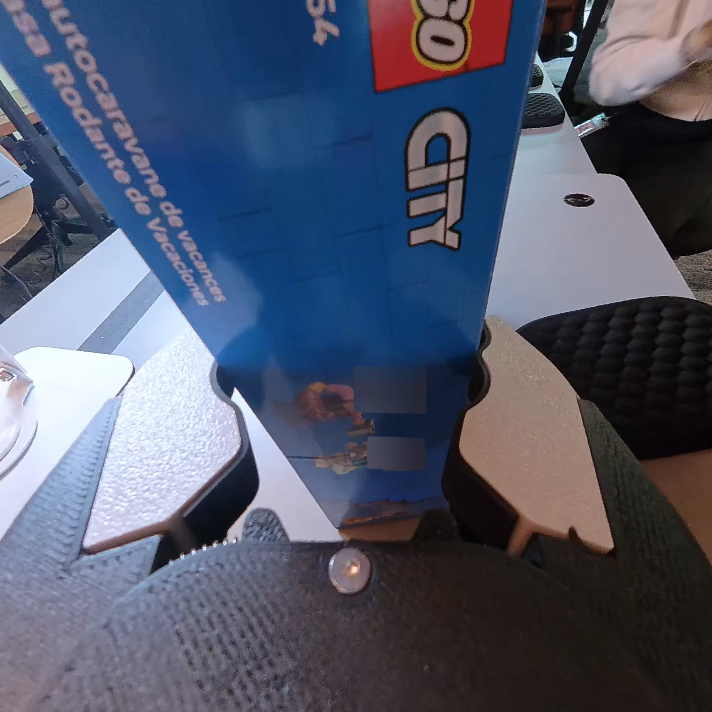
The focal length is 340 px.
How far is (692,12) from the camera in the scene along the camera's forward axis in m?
0.607

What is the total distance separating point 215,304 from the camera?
0.255 ft

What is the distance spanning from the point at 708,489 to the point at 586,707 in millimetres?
267

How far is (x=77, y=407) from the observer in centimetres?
31.8

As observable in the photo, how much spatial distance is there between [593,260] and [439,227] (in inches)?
15.09

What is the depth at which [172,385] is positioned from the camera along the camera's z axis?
0.088 metres

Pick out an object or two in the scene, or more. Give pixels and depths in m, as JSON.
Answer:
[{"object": "white worktop", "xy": [562, 263], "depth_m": 0.365}, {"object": "person", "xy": [672, 82], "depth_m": 0.707}]

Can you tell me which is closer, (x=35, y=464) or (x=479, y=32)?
(x=479, y=32)

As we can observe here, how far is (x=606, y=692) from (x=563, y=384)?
0.064 metres

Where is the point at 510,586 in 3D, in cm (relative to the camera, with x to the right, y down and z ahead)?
(2.2, 3.2, 5.1)

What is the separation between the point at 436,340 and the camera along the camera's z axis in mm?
95

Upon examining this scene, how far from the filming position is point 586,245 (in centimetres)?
37.8

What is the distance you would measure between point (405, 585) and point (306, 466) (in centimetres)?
9.9

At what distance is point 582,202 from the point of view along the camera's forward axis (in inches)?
17.10

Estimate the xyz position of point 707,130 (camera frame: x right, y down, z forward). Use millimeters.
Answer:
(810, -524, 768)

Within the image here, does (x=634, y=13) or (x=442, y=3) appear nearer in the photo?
(x=442, y=3)

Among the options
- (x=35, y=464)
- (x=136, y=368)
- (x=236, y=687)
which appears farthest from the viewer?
(x=136, y=368)

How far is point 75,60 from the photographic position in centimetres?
4.3
